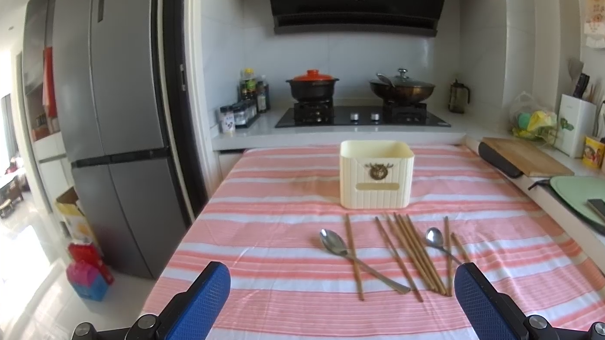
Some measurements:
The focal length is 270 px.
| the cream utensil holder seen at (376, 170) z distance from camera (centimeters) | 56.7 |
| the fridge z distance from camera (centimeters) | 95.8 |
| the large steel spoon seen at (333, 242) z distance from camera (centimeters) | 49.4 |
